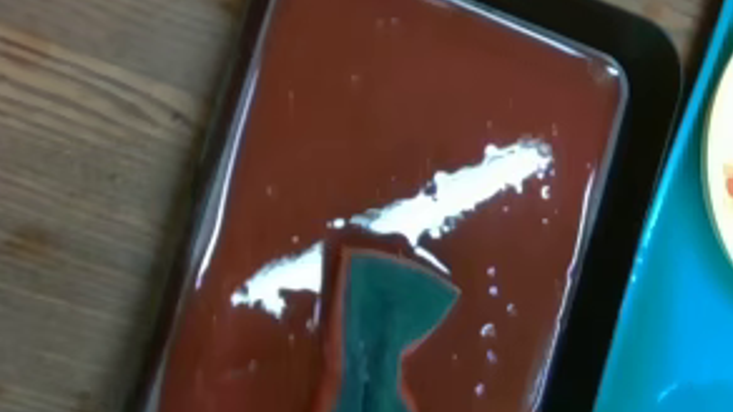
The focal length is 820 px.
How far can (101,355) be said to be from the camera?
34.6 centimetres

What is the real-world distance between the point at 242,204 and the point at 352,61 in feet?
0.26

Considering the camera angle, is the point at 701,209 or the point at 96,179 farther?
the point at 701,209

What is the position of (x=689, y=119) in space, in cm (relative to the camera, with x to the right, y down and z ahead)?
(15.8, -4.3, 38.6)

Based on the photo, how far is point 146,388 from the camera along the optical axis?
1.127ft

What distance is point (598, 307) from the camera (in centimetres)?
37.0

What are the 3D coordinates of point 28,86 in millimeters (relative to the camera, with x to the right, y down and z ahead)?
(-132, -46, 348)

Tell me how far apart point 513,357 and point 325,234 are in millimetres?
104

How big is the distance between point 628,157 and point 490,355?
0.12m

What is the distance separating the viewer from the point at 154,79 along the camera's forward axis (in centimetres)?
35.6

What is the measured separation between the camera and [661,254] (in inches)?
15.27

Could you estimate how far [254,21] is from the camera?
35.6cm

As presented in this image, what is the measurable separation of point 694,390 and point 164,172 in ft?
0.89

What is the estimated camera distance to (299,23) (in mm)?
362

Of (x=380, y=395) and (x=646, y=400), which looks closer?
(x=380, y=395)

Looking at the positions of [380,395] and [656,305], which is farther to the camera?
[656,305]

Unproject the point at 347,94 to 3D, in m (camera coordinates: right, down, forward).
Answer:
(-0.007, -0.048, 0.365)

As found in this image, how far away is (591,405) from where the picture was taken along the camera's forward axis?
36.1cm

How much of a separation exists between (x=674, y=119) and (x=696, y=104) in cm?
2.6

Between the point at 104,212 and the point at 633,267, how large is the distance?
236 millimetres

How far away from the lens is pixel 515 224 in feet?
1.23
